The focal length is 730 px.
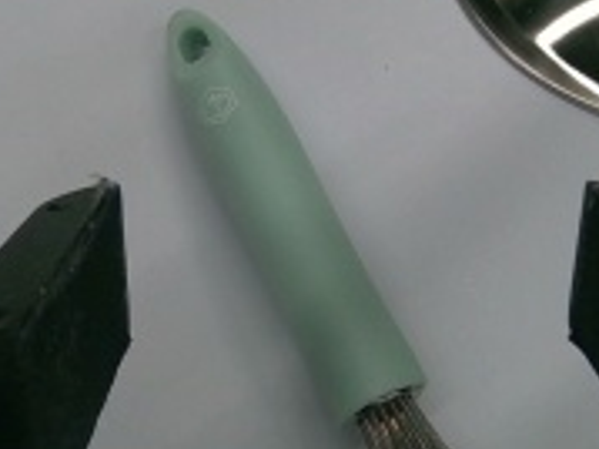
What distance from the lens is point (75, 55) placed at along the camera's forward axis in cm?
21.8

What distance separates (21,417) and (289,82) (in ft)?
0.527

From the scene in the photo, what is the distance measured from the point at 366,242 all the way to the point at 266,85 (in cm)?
5.0

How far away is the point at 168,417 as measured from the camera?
0.176 metres

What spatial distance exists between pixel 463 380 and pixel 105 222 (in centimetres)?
11.6

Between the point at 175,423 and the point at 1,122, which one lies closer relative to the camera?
the point at 175,423

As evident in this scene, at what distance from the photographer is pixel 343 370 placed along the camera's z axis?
15.6 cm

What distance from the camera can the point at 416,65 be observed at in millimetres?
220

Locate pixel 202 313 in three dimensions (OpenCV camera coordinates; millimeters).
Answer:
(-25, 22, 186)

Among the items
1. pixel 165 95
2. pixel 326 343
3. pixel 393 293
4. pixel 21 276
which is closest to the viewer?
pixel 21 276

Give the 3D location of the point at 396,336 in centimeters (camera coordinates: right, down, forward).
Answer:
(2.1, 2.4, 15.9)

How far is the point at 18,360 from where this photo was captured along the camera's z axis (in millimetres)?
67

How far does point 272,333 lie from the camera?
18.5 cm

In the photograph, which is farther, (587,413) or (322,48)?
(322,48)

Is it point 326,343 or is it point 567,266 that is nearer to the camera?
point 326,343

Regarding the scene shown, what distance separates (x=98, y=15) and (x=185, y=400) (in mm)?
124

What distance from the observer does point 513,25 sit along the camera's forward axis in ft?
0.732

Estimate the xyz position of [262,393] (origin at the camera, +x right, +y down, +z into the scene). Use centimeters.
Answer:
(-0.9, 4.1, 17.8)

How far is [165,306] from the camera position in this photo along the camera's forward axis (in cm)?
18.7

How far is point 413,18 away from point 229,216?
0.290ft

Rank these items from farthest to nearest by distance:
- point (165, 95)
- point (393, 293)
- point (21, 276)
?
point (165, 95), point (393, 293), point (21, 276)

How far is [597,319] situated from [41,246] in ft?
0.237

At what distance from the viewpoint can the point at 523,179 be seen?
204 mm
